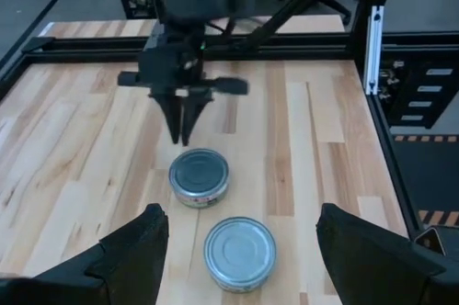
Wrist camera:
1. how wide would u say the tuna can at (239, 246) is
84 mm
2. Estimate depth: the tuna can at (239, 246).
358 mm
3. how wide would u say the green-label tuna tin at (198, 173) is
83 mm
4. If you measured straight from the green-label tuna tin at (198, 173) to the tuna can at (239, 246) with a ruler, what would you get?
121 mm
